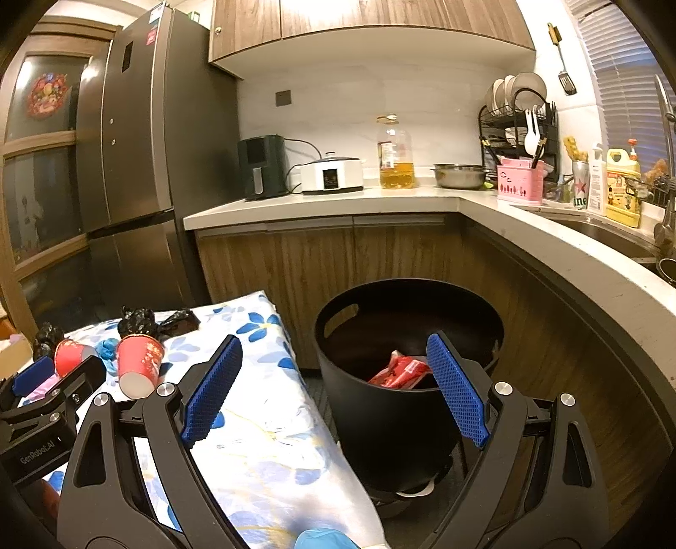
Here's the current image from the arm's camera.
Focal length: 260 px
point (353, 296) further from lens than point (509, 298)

no

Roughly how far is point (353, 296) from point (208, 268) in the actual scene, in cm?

Around 78.3 centimetres.

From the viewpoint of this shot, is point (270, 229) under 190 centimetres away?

yes

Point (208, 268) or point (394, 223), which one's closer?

Point (394, 223) is closest.

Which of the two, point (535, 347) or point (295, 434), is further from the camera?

Point (535, 347), I'd say.

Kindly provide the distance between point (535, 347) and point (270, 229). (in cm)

Somewhere around 81.7 centimetres.

